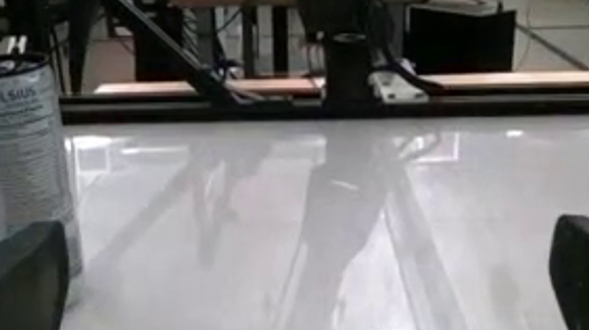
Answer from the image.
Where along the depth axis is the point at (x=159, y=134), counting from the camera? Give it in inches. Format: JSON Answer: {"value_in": 31.8}
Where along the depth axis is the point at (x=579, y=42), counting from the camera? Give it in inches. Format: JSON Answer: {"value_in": 135.4}
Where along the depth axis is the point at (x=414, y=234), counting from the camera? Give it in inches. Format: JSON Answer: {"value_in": 21.4}
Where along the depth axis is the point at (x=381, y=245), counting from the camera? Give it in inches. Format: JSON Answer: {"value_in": 20.9}
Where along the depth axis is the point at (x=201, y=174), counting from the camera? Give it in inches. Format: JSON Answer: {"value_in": 26.7}
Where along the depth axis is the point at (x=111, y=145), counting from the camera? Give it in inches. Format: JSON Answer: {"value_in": 30.4}
